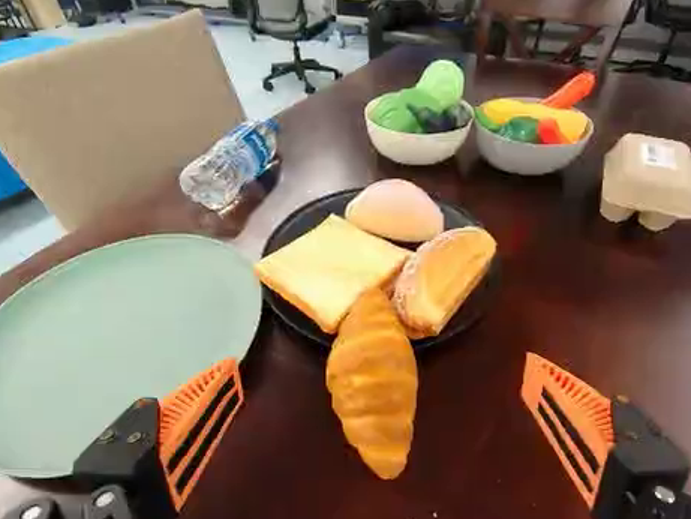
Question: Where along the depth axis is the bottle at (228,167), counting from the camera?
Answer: Roughly 493 mm

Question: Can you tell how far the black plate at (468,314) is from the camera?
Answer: Roughly 327 mm

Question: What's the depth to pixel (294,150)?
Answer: Roughly 618 mm

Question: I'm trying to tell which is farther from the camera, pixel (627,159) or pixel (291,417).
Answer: Pixel (627,159)

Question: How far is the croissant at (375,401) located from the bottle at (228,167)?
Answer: Roughly 375 mm

